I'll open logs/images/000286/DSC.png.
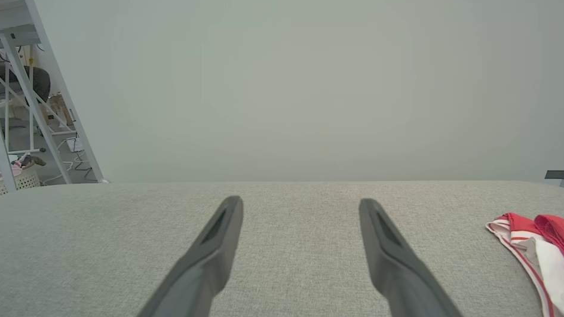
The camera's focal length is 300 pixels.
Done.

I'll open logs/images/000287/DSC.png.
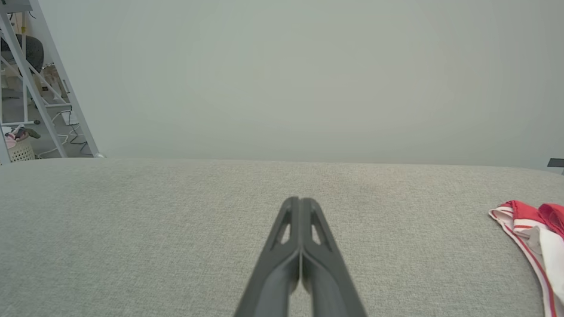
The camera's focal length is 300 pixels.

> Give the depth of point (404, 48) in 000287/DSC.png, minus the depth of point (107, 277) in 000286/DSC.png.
0.253 metres
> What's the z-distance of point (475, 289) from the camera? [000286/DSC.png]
roughly 0.250 metres
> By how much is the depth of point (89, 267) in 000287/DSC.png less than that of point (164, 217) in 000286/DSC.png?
0.123 metres
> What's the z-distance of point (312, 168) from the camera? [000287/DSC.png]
roughly 0.461 metres
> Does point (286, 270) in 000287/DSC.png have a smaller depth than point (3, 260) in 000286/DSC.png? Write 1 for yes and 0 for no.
1
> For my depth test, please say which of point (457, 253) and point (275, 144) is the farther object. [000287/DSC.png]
point (275, 144)
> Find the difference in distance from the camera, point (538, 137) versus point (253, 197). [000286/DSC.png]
roughly 0.126 metres
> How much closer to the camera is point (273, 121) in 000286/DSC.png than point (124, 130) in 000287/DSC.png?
0.129 metres
